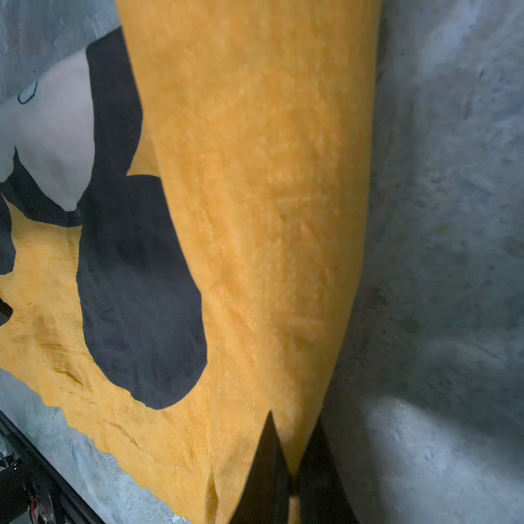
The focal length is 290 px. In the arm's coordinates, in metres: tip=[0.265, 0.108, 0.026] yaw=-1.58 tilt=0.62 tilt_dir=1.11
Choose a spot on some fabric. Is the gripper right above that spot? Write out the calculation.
Fabric: pixel (179, 290)
Going straight down, the gripper lands at: (322, 381)
Error right in the picture ≈ -0.068 m
Error up in the picture ≈ 0.027 m
Picture right, in the arm's axes = (cos(yaw), sin(yaw)) = (cos(-1.58), sin(-1.58)) = (-0.009, -1.000)
Picture up, in the arm's axes = (-sin(yaw), cos(yaw)) = (1.000, -0.009)
Move = error right × picture right + error up × picture up = -0.068 × (-0.009, -1.000) + 0.027 × (1.000, -0.009) = (0.028, 0.068) m
Target = tip + move = (0.265, 0.108) + (0.028, 0.068) = (0.293, 0.176) m
Length of the move = √(0.028² + 0.068²) = 0.074 m
Lined up (within 0.02 m)? 0.074 ≥ 0.02, so no
